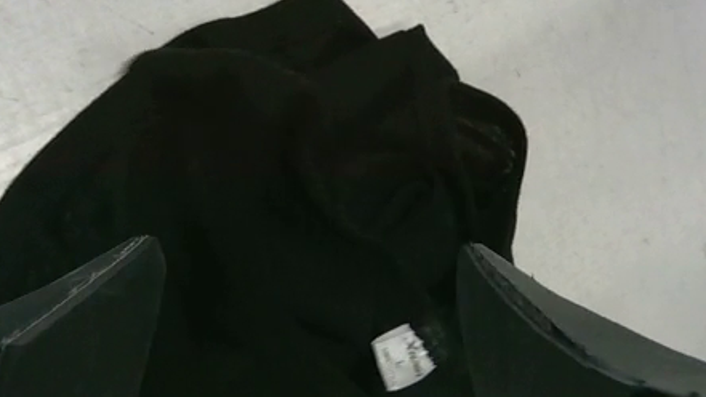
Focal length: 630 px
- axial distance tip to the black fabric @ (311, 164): 104 mm
